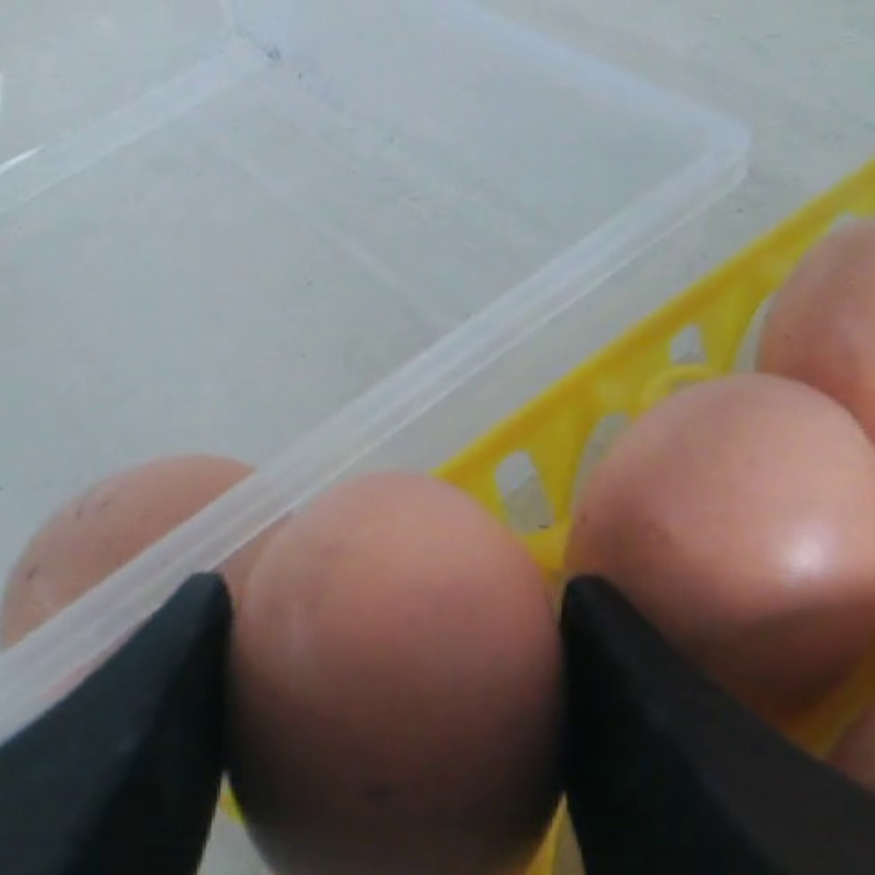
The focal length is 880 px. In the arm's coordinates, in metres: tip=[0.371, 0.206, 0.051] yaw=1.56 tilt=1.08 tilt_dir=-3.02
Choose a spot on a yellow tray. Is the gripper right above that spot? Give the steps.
Yellow tray: pixel (642, 365)
Where the gripper would land: (385, 661)
Gap right in the image ≈ 0.046 m
Gap up in the image ≈ 0.069 m
Image right, in the arm's axes = (cos(yaw), sin(yaw)) = (cos(1.56), sin(1.56)) = (0.011, 1.000)
Image up, in the arm's axes = (-sin(yaw), cos(yaw)) = (-1.000, 0.011)
Move = gap right * image right + gap up * image up = 0.046 * (0.011, 1.000) + 0.069 * (-1.000, 0.011) = (-0.068, 0.047) m
New position = tip + move = (0.371, 0.206) + (-0.068, 0.047) = (0.303, 0.253) m
Length of the move = sqrt((-0.068)^2 + 0.047^2) = 0.083 m
Lined up (within 0.02 m)? 0.083 >= 0.02, so no
